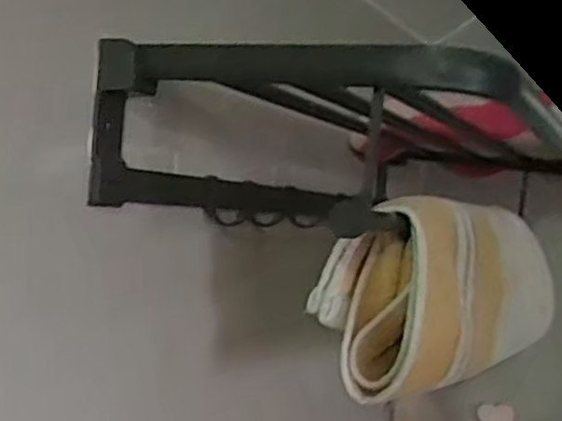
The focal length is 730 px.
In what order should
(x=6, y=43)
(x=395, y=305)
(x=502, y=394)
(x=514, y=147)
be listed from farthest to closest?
(x=502, y=394) → (x=514, y=147) → (x=395, y=305) → (x=6, y=43)

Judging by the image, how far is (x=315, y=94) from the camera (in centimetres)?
36.4

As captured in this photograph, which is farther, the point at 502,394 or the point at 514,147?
the point at 502,394

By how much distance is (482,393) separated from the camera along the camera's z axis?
83.7 centimetres

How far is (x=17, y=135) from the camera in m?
0.385

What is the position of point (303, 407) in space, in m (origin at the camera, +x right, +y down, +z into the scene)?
(0.025, 0.226, 0.836)

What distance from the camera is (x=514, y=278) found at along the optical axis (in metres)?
0.685

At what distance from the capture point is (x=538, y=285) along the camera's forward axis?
2.148ft

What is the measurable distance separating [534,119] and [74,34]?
0.359 m

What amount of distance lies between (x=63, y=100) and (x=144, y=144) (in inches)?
3.03

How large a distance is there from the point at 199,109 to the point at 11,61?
0.118 meters

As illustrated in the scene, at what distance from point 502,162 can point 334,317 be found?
0.347 metres

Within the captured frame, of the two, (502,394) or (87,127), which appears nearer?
(87,127)

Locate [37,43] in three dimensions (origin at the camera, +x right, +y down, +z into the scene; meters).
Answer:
(-0.130, -0.090, 0.385)

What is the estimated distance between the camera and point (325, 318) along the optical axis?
427 millimetres

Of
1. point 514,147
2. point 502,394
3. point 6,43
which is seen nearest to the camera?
point 6,43

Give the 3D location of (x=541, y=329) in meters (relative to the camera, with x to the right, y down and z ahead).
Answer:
(0.232, 0.106, 0.660)

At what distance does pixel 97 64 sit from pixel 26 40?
0.129ft

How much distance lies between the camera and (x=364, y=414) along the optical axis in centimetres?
83.8

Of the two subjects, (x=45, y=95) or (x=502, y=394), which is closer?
(x=45, y=95)

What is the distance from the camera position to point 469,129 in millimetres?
633

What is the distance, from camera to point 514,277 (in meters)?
0.685

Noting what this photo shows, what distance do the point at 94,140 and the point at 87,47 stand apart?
0.163 feet
